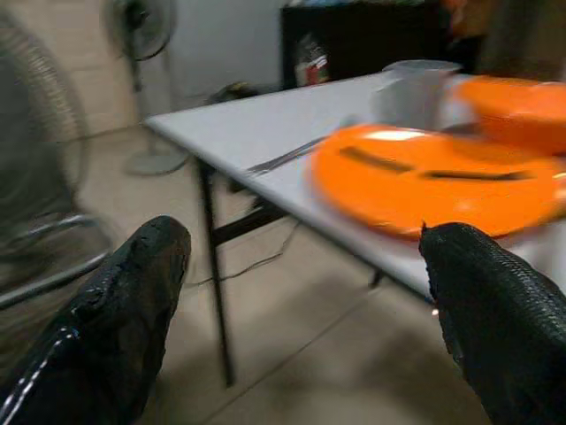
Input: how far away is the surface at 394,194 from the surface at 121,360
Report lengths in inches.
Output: 11.7 inches.
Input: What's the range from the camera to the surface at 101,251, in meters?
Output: 0.740 meters.
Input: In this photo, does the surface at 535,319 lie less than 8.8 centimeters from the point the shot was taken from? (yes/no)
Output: Yes.
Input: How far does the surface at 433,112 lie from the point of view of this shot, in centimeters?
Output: 45.8 centimeters.
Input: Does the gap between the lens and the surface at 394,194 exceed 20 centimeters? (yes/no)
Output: Yes.
